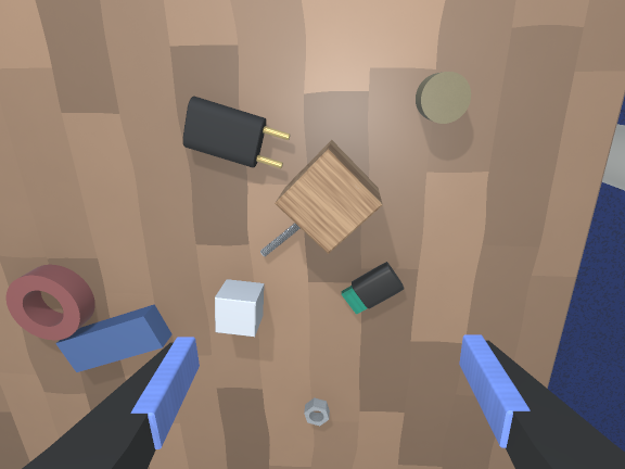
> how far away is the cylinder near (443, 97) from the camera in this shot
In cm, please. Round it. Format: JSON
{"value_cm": 22}
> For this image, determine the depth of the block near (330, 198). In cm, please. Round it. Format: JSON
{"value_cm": 22}
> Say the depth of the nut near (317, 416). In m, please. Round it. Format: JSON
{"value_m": 0.34}
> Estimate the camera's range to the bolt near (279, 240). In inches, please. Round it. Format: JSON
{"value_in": 11}
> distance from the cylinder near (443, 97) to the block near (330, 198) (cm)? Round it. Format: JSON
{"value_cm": 9}
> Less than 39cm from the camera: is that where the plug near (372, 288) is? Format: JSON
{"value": true}
